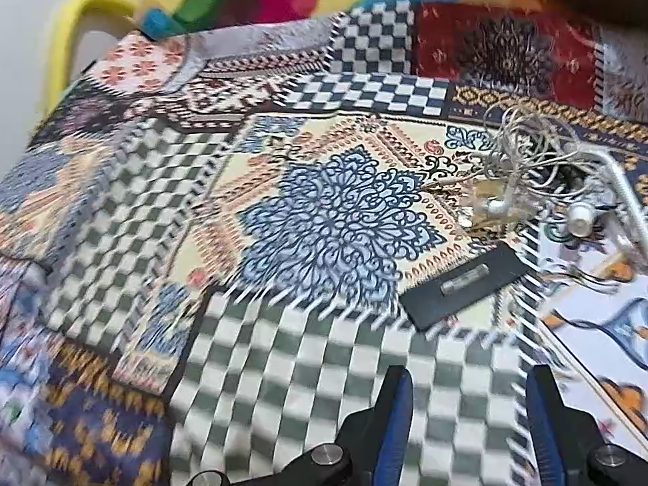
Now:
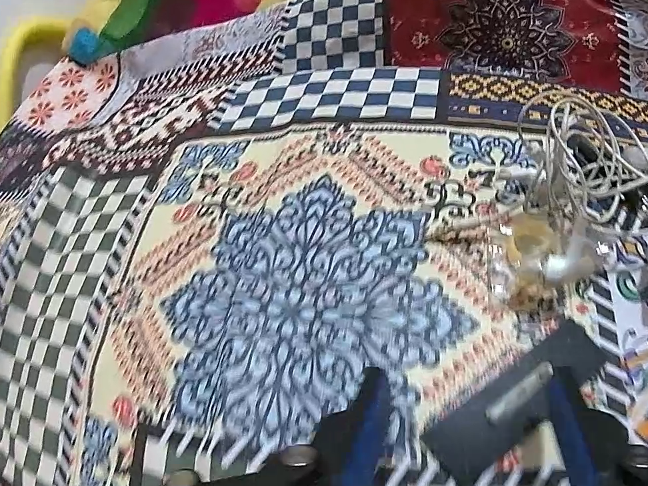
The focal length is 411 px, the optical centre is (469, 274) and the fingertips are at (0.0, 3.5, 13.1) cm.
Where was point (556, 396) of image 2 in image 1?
[488, 288]
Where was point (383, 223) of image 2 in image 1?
[395, 177]
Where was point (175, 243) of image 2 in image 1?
[249, 178]
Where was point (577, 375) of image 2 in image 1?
[504, 278]
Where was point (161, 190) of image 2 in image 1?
[239, 143]
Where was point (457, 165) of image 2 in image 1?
[449, 147]
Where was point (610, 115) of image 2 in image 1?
[558, 120]
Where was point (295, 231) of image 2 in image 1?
[336, 176]
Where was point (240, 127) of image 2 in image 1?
[300, 107]
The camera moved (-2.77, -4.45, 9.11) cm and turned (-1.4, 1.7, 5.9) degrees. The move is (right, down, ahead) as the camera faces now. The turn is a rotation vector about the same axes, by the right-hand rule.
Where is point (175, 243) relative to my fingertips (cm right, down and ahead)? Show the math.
Match in image 1: (249, 178)
Lens distortion: too large to triangulate
Depth: about 16.7 cm
Right of the camera: about -14.8 cm
Down from the camera: about -1.6 cm
From the fingertips = (right, down, depth) - fingertips = (-14.8, -1.6, 16.7) - (0.0, 3.5, 13.1) = (-14.8, -5.1, 3.6) cm
Would closing now pinch that exact spot? no
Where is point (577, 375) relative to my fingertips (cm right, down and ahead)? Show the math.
Match in image 1: (504, 278)
Lens distortion: small
With the camera's turn undone = (504, 278) rotated by (1.4, -1.7, -5.9) degrees = (491, 265)
Parallax in y = 265 - 375 = -110 px
Pixels from centre = 265 - 274 = -9 px
Depth = (focal length * move down - pixels from centre * move ahead) / parallax = (411 * (-4.45) - (-9) * 9.11) / (-110) = (-1828.95 - (-81.99)) / (-110) = -1746.96 / (-110) = 15.9 cm
Right of the camera: about 4.3 cm
Down from the camera: about 4.1 cm
From the fingertips = (right, down, depth) - fingertips = (4.3, 4.1, 15.9) - (0.0, 3.5, 13.1) = (4.3, 0.6, 2.8) cm
Would closing now pinch that exact spot? no
